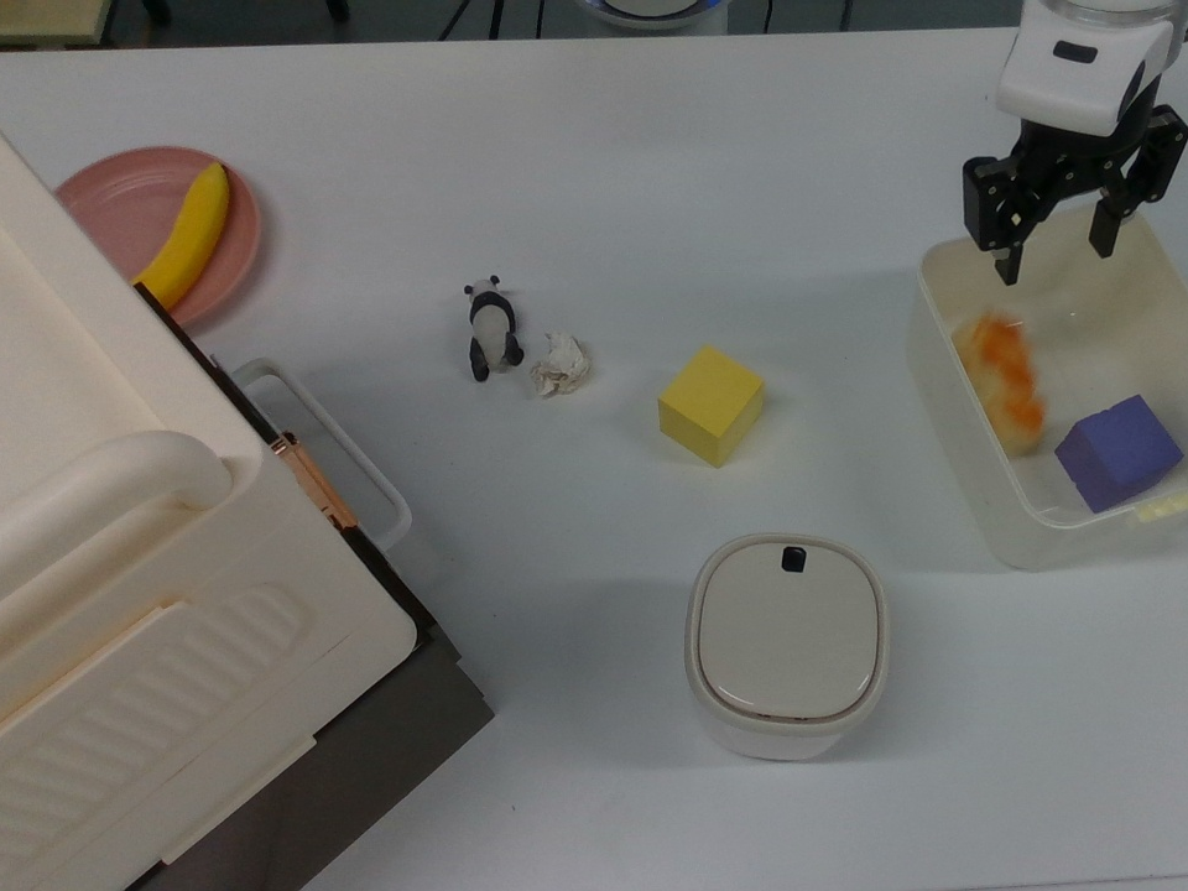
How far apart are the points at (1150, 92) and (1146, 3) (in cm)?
7.1
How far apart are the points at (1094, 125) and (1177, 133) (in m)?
0.150
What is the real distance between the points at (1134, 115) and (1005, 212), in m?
0.114
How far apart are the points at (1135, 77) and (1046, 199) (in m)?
0.133
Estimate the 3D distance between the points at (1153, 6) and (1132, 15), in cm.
1.1
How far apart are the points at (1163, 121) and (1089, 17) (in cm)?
14.7
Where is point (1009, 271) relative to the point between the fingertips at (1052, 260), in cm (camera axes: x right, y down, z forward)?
-3.4, 1.0, -1.6
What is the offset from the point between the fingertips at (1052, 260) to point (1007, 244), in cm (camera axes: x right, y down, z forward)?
-4.2, -0.3, -4.6
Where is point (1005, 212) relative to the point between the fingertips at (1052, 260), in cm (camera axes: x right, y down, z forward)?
-4.3, -2.5, -4.2
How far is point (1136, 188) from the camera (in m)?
0.726
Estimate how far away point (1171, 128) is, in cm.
68.7
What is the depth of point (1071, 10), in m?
0.572
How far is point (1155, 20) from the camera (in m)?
0.564
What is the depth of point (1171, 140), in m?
0.687
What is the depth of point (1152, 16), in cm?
56.5
